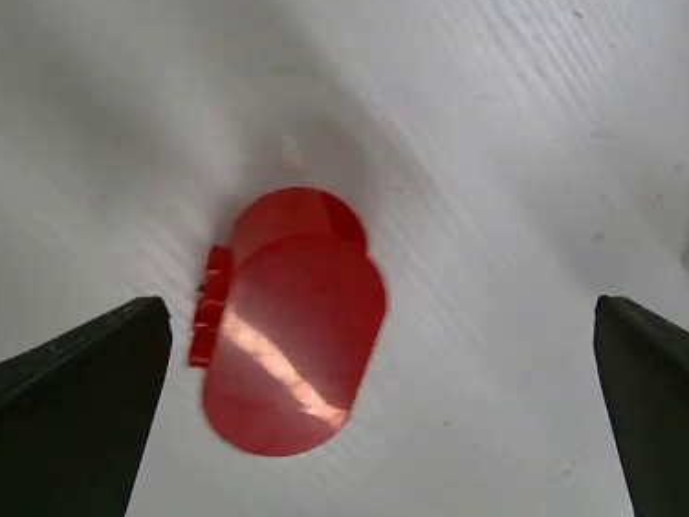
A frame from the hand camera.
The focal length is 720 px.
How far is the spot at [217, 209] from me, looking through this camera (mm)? Roughly 190 mm from the viewpoint.
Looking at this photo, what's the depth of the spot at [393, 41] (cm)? Somewhere near 17.6 cm.
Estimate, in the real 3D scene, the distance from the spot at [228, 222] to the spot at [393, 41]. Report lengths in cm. About 6.3 cm apart.
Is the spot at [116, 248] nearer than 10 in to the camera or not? yes
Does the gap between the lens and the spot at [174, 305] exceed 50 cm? no
